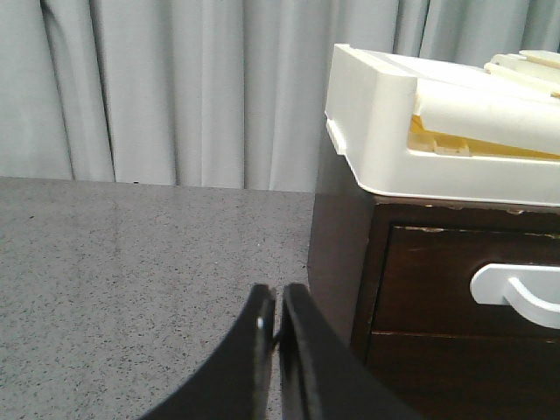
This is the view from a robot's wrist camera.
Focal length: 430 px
In this image, the depth of the white handle seen at (529, 288) is roughly 0.270 m.
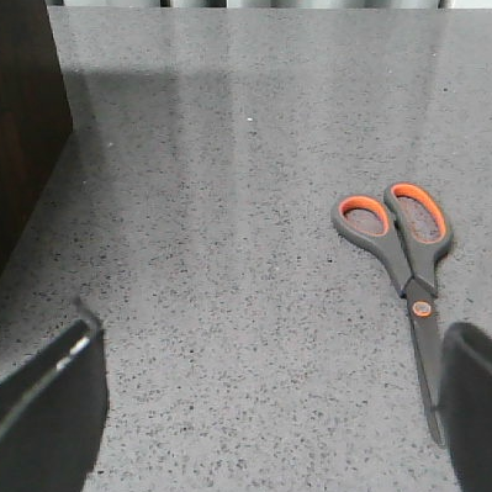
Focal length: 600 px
In this image, the depth of the scissors is roughly 0.388 m.
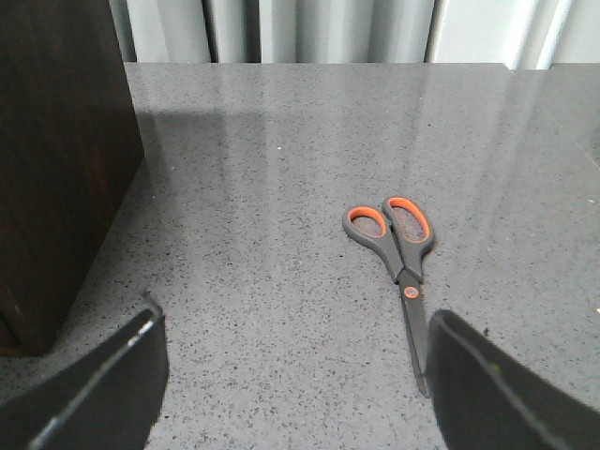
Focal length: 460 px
In this image, the depth of the scissors is roughly 0.387 m.
